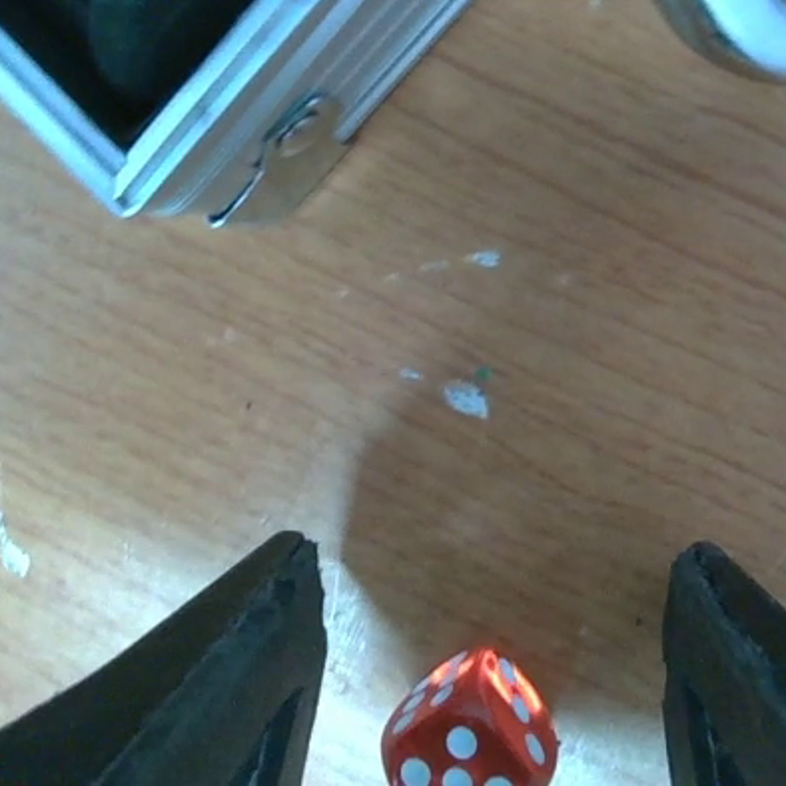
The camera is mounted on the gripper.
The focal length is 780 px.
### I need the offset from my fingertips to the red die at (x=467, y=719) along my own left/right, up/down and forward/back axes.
0.4 cm to the left, 0.8 cm down and 1.4 cm back.

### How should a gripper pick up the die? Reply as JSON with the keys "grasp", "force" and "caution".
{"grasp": "close the two fingers on opposite sides of the die", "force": "gentle but firm", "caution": "its smooth, shiny surface could slip, so line up the fingers before closing"}

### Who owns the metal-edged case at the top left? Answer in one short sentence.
I can't tell from the photo who owns the case.

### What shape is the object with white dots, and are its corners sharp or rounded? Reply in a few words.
A cube with rounded corners

